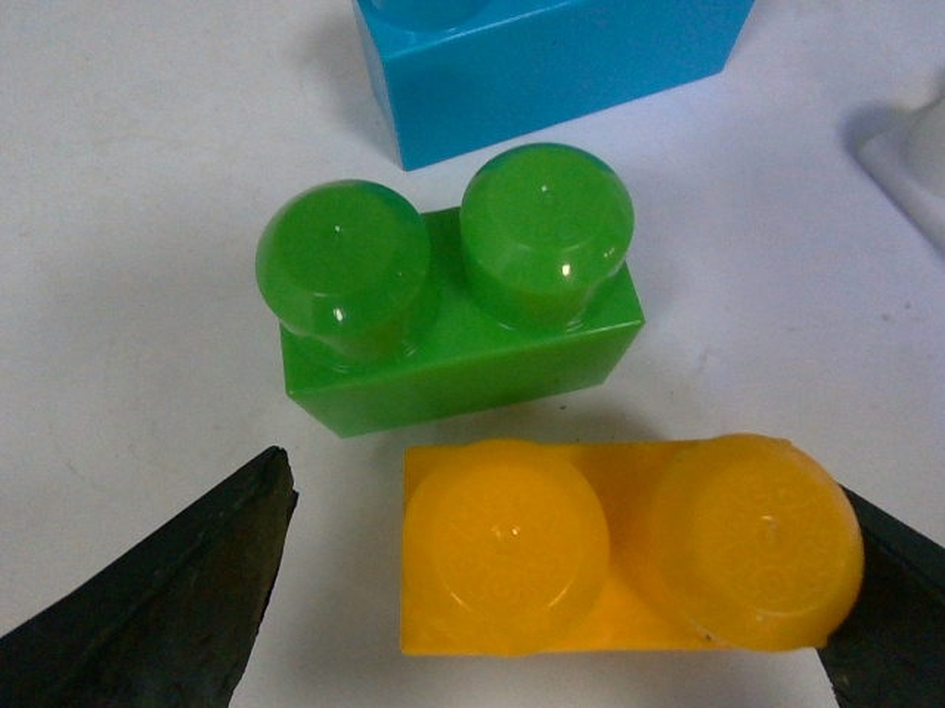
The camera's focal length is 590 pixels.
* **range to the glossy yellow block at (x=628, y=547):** 82 mm.
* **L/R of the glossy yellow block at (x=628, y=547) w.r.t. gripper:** Right.
